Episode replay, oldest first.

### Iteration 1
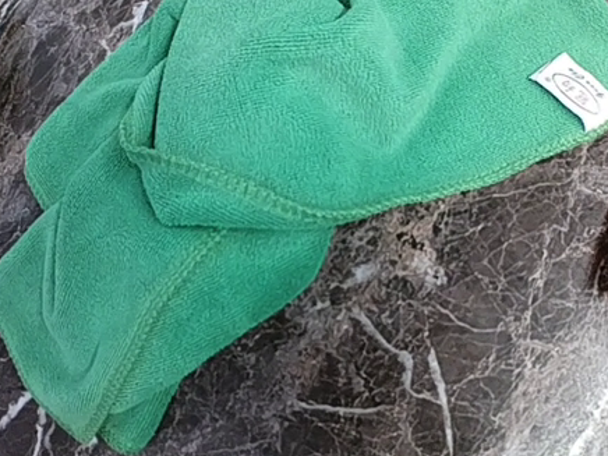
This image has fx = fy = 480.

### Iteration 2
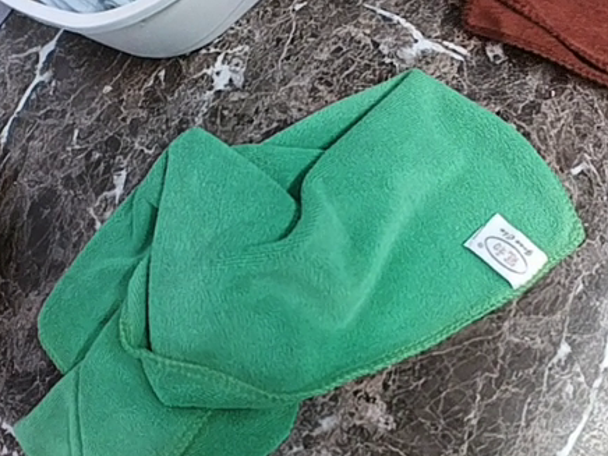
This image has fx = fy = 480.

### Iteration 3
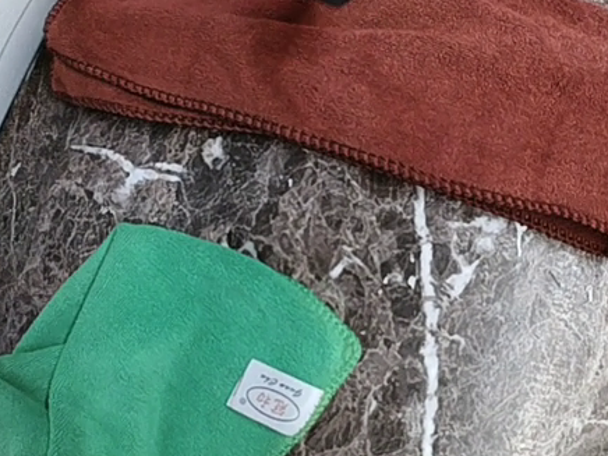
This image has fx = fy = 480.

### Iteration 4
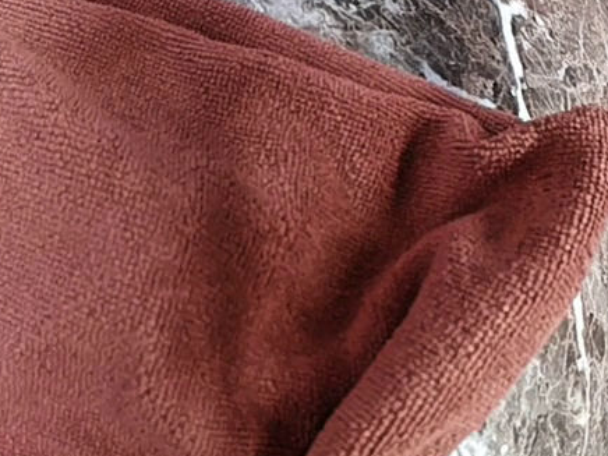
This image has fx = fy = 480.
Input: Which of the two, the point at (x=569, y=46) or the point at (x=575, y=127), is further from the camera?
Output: the point at (x=569, y=46)
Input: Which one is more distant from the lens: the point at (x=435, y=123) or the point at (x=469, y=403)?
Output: the point at (x=435, y=123)
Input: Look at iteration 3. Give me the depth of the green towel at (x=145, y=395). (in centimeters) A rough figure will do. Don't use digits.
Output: twenty centimetres
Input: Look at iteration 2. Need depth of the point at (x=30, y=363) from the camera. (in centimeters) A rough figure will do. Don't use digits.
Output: twenty-six centimetres
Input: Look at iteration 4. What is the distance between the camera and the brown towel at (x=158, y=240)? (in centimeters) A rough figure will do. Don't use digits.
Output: nine centimetres
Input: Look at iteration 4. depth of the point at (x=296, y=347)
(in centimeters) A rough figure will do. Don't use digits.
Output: nine centimetres
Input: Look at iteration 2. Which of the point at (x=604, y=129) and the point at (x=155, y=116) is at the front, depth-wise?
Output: the point at (x=604, y=129)
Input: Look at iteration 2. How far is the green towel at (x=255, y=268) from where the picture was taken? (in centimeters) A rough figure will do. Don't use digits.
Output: twenty centimetres
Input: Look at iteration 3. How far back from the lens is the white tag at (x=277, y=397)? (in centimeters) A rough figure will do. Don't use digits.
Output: twenty centimetres
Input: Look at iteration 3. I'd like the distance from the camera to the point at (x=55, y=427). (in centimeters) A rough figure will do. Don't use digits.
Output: eighteen centimetres
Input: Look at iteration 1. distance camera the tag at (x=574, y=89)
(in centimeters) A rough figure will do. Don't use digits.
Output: seventeen centimetres
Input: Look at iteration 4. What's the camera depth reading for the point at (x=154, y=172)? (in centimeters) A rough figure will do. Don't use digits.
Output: nine centimetres
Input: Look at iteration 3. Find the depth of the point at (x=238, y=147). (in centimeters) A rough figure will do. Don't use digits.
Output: twenty-three centimetres
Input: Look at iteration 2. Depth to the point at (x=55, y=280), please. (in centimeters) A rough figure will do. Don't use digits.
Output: twenty-seven centimetres
